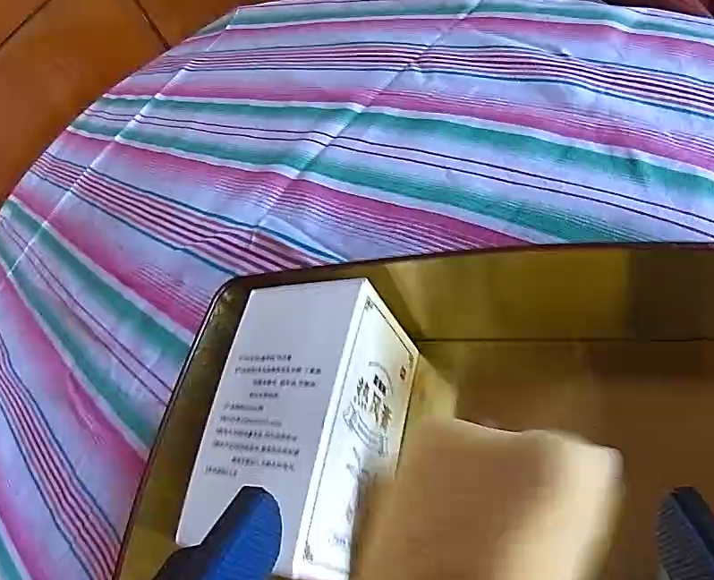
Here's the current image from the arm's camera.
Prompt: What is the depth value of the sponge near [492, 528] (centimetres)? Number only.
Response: 13.4

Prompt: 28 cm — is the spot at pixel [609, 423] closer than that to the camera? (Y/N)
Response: Y

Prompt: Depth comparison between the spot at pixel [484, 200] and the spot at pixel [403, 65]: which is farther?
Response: spot at pixel [403, 65]

